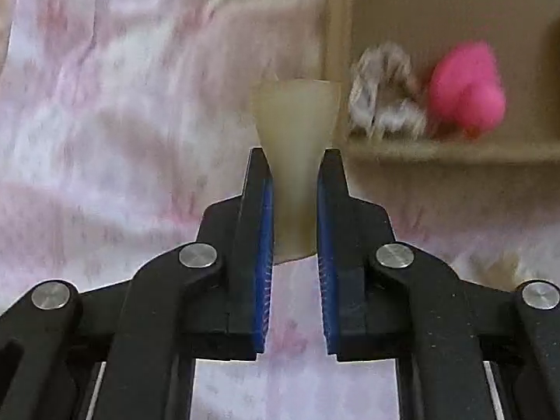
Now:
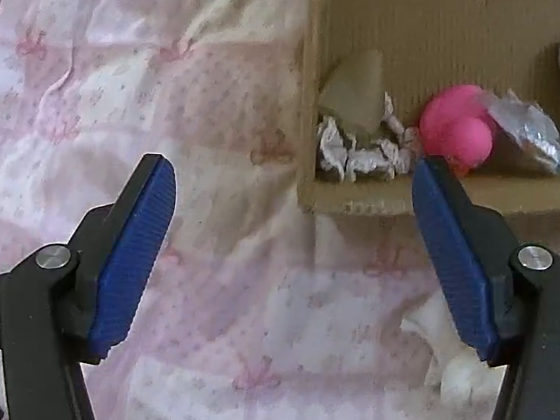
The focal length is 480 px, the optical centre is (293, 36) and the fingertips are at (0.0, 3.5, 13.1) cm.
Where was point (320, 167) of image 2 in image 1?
[350, 127]
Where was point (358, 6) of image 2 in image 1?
out of view
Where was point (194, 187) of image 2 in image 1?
[218, 147]
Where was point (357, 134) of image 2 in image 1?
[382, 96]
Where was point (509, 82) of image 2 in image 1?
[523, 49]
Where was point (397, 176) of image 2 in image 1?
[419, 136]
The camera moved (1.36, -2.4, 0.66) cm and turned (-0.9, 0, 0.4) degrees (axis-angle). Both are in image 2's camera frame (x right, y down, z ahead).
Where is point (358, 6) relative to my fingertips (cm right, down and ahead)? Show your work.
Match in image 1: out of view, so can't triangulate
Estimated depth ~ 28.2 cm
Right of the camera = (x - centre x) * depth / focal length = (358 - 293) * 28.2 / 480 = 3.8 cm
Down from the camera = (y - centre y) * depth / focal length = (6 - 36) * 28.2 / 480 = -1.8 cm
From the fingertips = (right, down, depth) - fingertips = (3.8, -1.8, 28.2) - (0.0, 3.5, 13.1) = (3.8, -5.3, 15.1) cm
Would closing now pinch that exact spot? no
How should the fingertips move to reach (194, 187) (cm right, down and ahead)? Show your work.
Match in image 1: (218, 147)
Lens distortion: too large to triangulate
Estimated depth ~ 23.9 cm
Right of the camera ~ -5.2 cm
Down from the camera ~ 7.9 cm
From the fingertips = (right, down, depth) - fingertips = (-5.2, 7.9, 23.9) - (0.0, 3.5, 13.1) = (-5.2, 4.4, 10.8) cm
Would closing now pinch that exact spot? no
